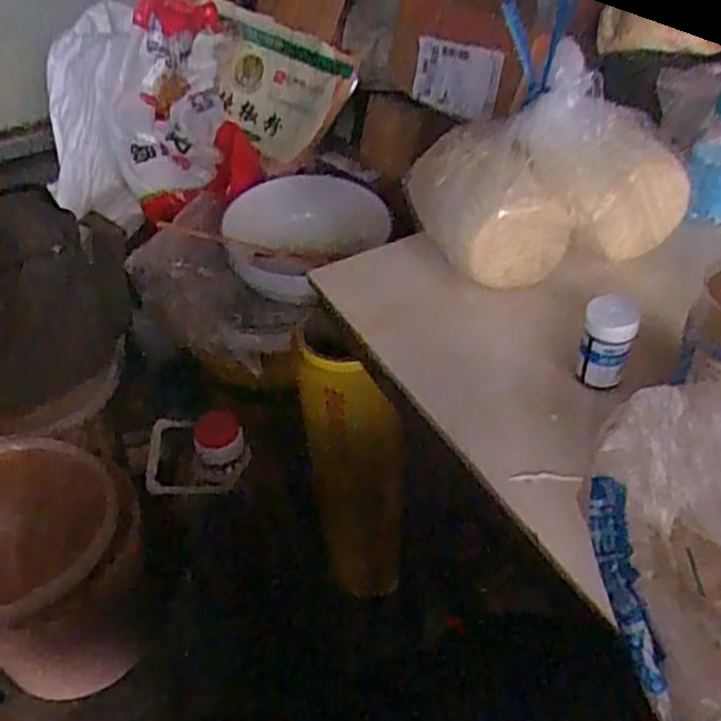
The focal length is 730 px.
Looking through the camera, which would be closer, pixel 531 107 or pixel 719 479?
pixel 719 479

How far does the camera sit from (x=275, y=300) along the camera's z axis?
2.479ft

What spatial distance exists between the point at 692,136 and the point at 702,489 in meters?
0.358

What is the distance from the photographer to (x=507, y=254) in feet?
1.715

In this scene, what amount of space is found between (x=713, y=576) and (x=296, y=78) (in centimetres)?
68.2

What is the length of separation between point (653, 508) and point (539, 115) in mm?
295

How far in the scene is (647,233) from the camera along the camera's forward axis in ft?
1.774

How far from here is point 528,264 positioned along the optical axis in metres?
0.530

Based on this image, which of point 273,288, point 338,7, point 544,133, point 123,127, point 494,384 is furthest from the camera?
point 338,7

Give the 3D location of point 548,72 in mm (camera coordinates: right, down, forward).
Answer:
(128, -196, 499)

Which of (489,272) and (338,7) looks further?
(338,7)

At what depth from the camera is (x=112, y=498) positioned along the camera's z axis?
0.769 m

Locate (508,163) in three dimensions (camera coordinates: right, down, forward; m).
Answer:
(0.105, -0.140, 0.521)

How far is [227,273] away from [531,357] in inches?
13.39

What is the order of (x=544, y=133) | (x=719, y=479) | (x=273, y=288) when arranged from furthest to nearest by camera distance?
1. (x=273, y=288)
2. (x=544, y=133)
3. (x=719, y=479)

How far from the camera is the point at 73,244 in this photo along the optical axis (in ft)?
2.571

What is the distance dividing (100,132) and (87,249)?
188 millimetres

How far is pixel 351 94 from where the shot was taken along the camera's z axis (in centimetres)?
88.8

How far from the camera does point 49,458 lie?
78.5 centimetres

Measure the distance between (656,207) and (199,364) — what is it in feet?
1.652

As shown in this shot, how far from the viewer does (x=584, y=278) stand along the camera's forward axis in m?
0.548

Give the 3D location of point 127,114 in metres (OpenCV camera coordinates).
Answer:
(-0.271, -0.285, 0.853)
